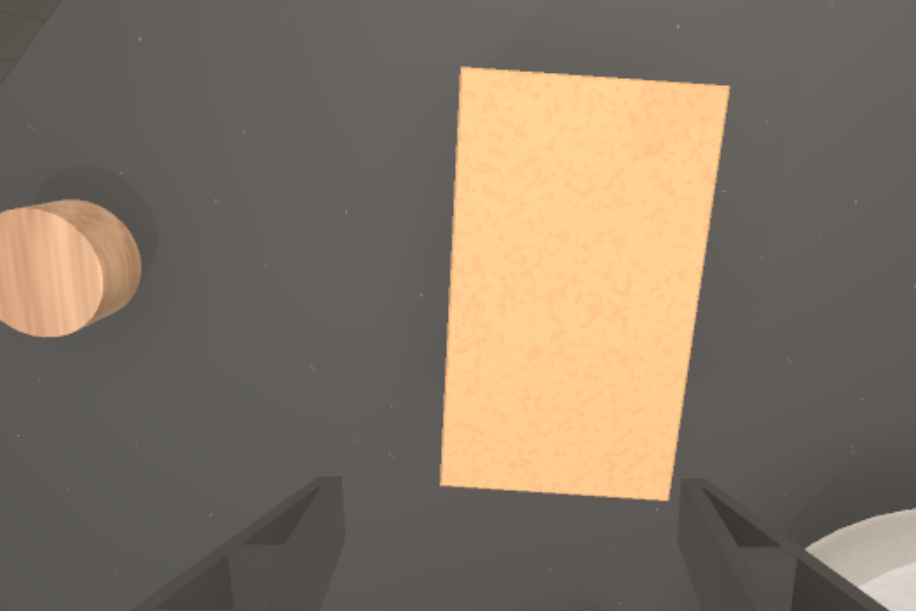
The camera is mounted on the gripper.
(1) Along the gripper's pointing direction, how far is the fingertip plane from the cylinder located at <54, 266>?
Solution: 15.6 cm
(2) gripper to the box located at <574, 278> move?? left right up down fwd back
Solution: right 2.0 cm, up 1.7 cm and forward 10.8 cm
(3) Compute the x-y correction (end-effector frame, no approach) needed to point the gripper at pixel <740, 180>.
Solution: right 9.6 cm and up 4.3 cm
(4) how far is the hand from pixel <487, 465> at the finger tips
Solution: 12.0 cm
